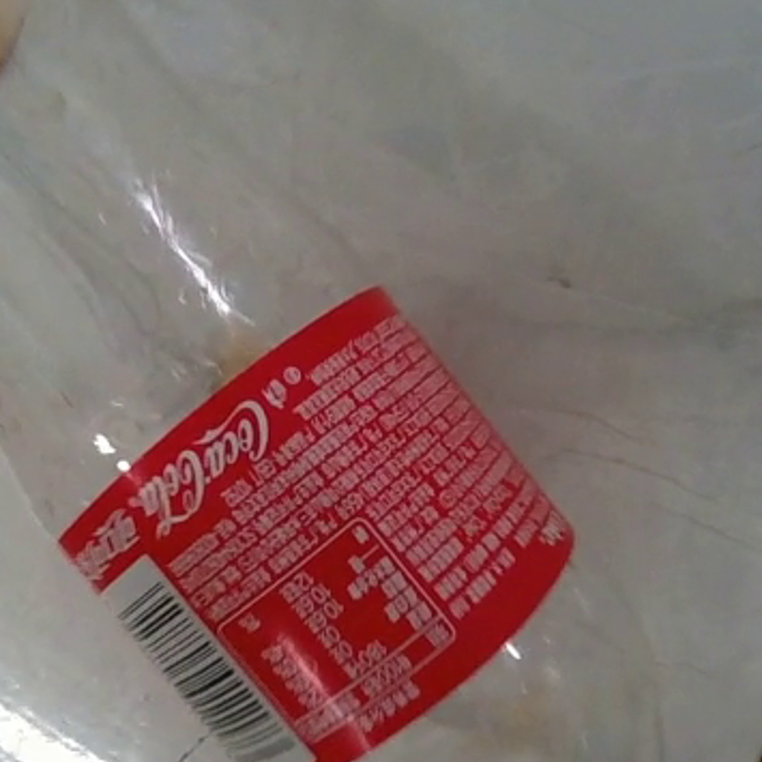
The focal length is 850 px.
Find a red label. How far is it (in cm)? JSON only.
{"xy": [331, 541], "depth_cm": 10.0}
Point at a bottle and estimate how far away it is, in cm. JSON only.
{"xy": [299, 514], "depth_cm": 10.0}
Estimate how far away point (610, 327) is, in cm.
15.2
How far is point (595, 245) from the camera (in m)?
0.151
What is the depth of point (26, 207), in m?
0.161
